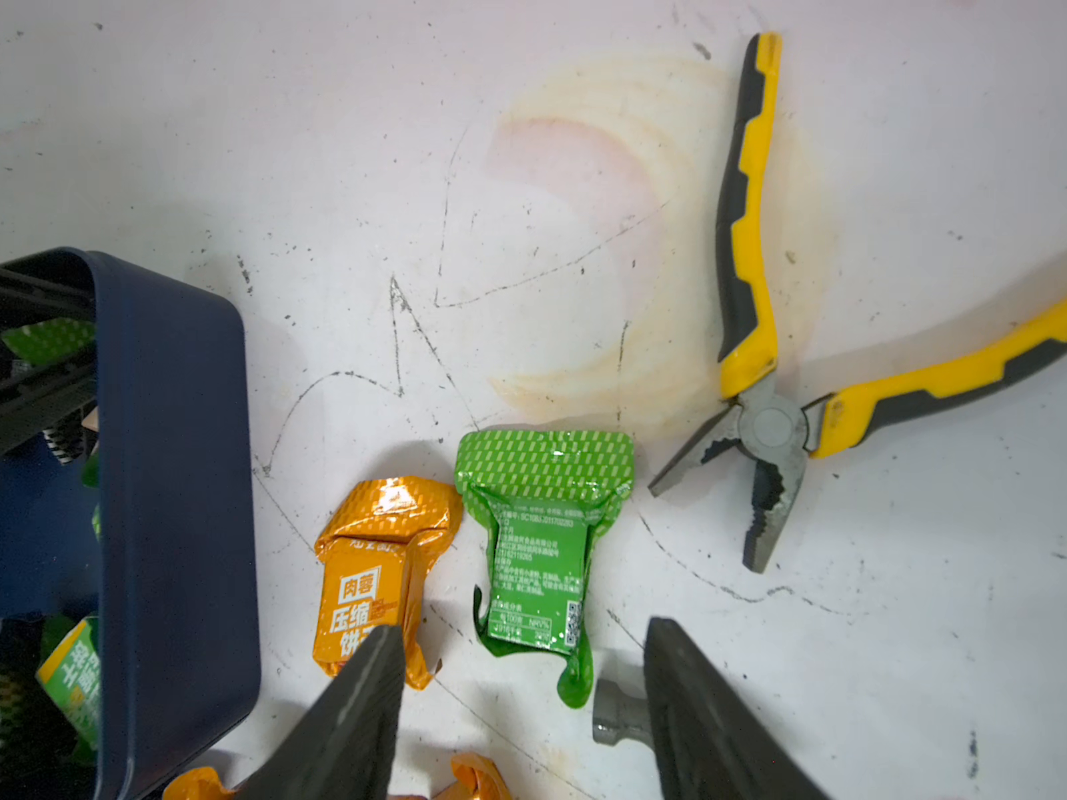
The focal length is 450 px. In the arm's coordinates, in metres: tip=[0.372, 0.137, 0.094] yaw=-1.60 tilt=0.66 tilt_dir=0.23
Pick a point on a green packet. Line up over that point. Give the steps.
Green packet: at (546, 485)
Spot straight below the gripper: (556, 584)
Gap right in the picture ≈ -0.006 m
Gap up in the picture ≈ 0.032 m
Picture right, in the arm's axes = (cos(yaw), sin(yaw)) = (cos(-1.60), sin(-1.60)) = (-0.029, -1.000)
Picture up, in the arm's axes = (-sin(yaw), cos(yaw)) = (1.000, -0.029)
Move = gap right · picture right + gap up · picture up = -0.006 · (-0.029, -1.000) + 0.032 · (1.000, -0.029) = (0.032, 0.005) m
New position = tip + move = (0.372, 0.137) + (0.032, 0.005) = (0.404, 0.142) m
Length of the move = √(0.032² + 0.005²) = 0.032 m
Lined up already (within 0.02 m)? 0.032 ≥ 0.02, so no
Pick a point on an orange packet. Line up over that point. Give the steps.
Orange packet: at (386, 537)
Spot straight below the gripper: (556, 584)
Gap right in the picture ≈ -0.067 m
Gap up in the picture ≈ 0.012 m
Picture right, in the arm's axes = (cos(yaw), sin(yaw)) = (cos(-1.60), sin(-1.60)) = (-0.029, -1.000)
Picture up, in the arm's axes = (-sin(yaw), cos(yaw)) = (1.000, -0.029)
Move = gap right · picture right + gap up · picture up = -0.067 · (-0.029, -1.000) + 0.012 · (1.000, -0.029) = (0.014, 0.067) m
New position = tip + move = (0.372, 0.137) + (0.014, 0.067) = (0.386, 0.204) m
Length of the move = √(0.014² + 0.067²) = 0.068 m
Lined up already (within 0.02 m)? 0.068 ≥ 0.02, so no
